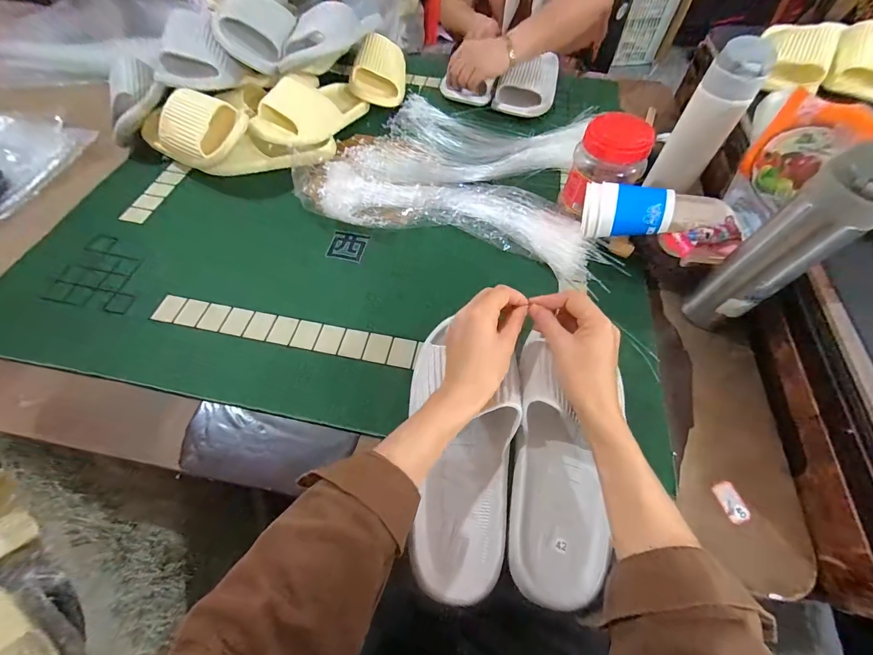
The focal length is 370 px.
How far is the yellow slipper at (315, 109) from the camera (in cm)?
65.0
